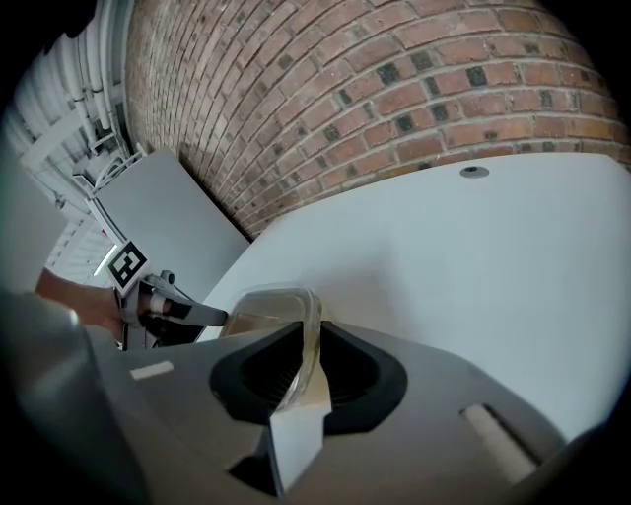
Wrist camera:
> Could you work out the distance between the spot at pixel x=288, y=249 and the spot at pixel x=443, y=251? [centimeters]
about 32.7 cm
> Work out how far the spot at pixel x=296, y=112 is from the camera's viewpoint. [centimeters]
about 32.3 cm
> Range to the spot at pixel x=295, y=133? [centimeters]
about 37.3 cm
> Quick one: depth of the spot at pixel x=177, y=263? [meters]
about 0.616 m
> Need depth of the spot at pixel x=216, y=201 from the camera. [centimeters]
about 88.3 cm
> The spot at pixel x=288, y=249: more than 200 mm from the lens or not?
yes
